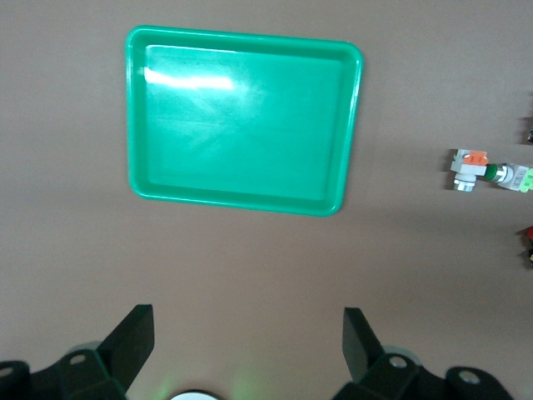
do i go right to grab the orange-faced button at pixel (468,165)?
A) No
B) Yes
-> B)
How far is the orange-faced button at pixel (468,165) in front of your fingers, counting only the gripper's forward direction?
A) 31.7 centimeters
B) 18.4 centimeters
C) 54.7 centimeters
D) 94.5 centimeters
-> A)
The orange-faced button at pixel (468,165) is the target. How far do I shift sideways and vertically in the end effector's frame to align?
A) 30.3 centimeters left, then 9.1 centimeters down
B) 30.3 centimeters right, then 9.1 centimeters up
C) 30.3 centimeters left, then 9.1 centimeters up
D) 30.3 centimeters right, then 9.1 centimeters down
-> B)
